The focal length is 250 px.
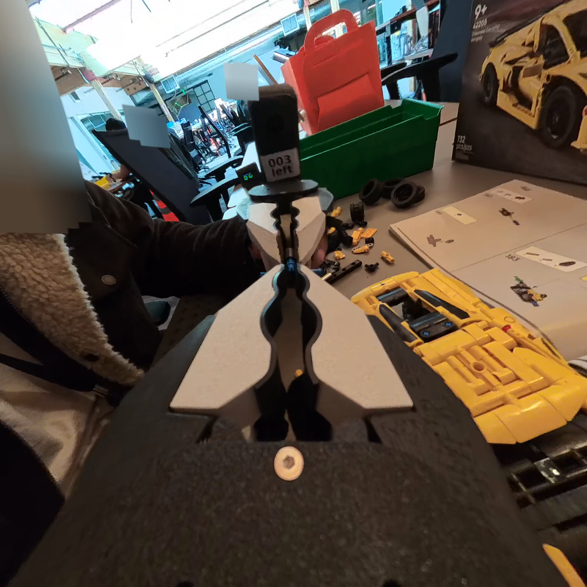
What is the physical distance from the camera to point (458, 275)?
0.268 metres

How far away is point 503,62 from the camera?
0.341 metres

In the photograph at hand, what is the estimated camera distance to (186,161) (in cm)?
304.1

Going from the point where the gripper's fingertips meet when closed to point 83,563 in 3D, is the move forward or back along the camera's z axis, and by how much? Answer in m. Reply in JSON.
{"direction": "back", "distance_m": 0.114}

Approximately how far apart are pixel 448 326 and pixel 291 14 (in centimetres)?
708.1

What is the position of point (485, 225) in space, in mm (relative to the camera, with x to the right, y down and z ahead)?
(246, -88, 316)

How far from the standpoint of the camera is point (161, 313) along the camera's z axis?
0.481 metres

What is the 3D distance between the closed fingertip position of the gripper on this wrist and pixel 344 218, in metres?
0.352

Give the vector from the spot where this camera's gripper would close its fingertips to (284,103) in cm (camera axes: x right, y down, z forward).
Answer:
(-0.7, -15.2, 6.5)

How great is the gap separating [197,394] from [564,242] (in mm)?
364

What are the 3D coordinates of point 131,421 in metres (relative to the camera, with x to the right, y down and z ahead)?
(-0.040, 0.032, 0.061)

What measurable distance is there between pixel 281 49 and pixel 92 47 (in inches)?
162.34

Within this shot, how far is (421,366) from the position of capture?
0.075 metres

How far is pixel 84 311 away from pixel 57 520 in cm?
25.7

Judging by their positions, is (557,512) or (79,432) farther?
(79,432)

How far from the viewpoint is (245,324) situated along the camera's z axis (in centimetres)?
9.1

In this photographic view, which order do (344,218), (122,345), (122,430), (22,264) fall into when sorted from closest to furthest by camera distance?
(122,430) < (22,264) < (122,345) < (344,218)

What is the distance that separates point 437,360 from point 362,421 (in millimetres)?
115

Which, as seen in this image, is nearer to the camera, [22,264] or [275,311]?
[275,311]

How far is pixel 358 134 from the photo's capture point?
617 mm

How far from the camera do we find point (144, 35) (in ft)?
15.217

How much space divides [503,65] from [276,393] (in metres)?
0.526

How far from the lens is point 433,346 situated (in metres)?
0.158

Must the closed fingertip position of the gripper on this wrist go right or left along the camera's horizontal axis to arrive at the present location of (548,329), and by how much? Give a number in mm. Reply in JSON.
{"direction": "right", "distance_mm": 194}

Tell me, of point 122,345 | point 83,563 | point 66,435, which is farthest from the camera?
point 122,345

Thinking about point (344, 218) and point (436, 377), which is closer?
point (436, 377)

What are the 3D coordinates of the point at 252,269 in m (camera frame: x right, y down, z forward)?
(-0.059, -0.034, 0.349)
